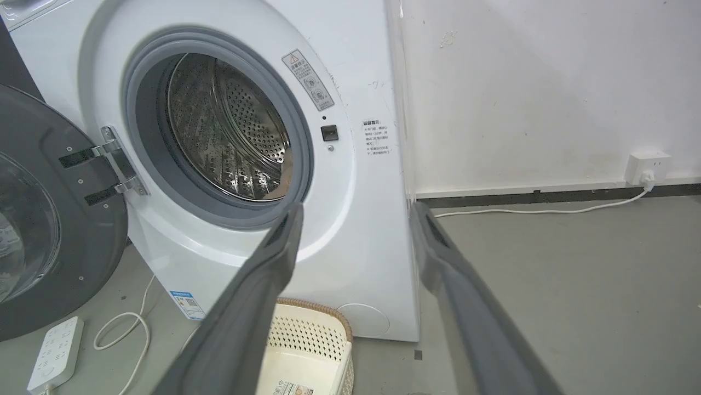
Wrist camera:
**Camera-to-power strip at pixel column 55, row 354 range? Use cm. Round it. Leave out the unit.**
69

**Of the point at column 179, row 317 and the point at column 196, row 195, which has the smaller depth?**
point at column 196, row 195

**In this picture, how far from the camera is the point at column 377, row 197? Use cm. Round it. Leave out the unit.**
39

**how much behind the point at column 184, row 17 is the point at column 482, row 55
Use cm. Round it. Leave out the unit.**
38

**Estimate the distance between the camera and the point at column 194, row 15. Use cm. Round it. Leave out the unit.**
34

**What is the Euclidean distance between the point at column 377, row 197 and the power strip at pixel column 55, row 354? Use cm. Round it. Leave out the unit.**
101

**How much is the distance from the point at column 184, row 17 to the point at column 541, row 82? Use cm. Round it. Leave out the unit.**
85

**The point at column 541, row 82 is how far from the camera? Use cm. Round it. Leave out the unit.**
72

